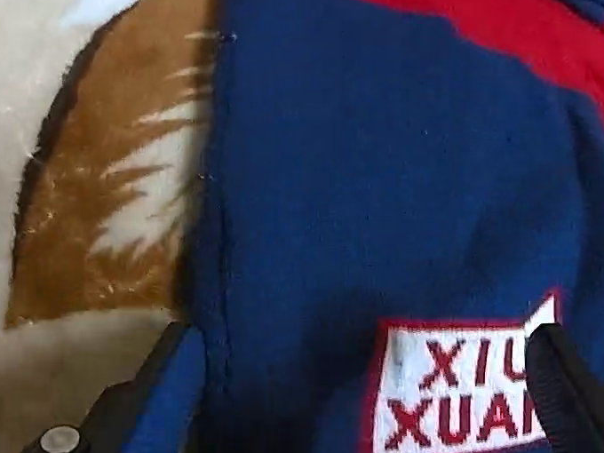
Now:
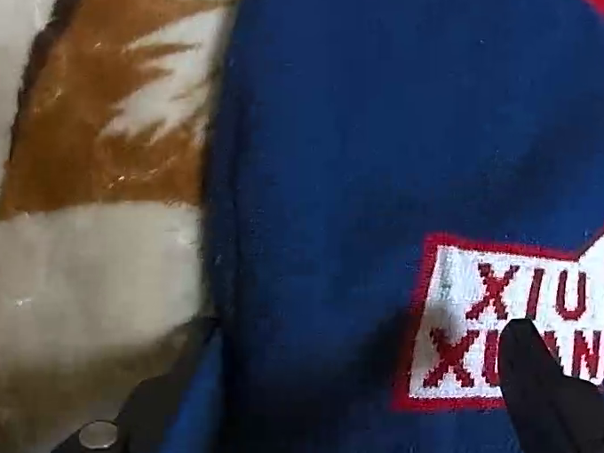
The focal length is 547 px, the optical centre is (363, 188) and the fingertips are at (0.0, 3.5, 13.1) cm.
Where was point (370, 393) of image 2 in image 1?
out of view
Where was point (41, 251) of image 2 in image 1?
[47, 353]
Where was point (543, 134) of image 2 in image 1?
[489, 211]
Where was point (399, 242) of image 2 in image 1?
[354, 327]
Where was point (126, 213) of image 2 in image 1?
[117, 319]
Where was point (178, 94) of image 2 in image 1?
[153, 213]
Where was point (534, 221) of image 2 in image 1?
[479, 296]
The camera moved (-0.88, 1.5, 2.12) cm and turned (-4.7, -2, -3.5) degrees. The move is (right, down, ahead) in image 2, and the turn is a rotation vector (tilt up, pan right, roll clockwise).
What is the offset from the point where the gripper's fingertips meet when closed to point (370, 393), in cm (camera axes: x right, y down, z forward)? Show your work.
Same point in image 1: out of view, so can't triangulate
Depth ≈ 12.6 cm
Right of the camera ≈ 0.2 cm
Down from the camera ≈ 5.0 cm
Offset = (right, down, depth) − fingertips = (0.2, 5.0, 12.6) − (0.0, 3.5, 13.1) = (0.2, 1.5, -0.5) cm
Would the fingertips close on that exact spot? maybe
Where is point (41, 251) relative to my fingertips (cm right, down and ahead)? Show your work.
Same point in image 1: (47, 353)
Lens distortion: too large to triangulate
Depth ≈ 11.1 cm
Right of the camera ≈ -7.5 cm
Down from the camera ≈ 1.5 cm
Offset = (right, down, depth) − fingertips = (-7.5, 1.5, 11.1) − (0.0, 3.5, 13.1) = (-7.5, -2.0, -2.0) cm
Would the fingertips close on that exact spot? no
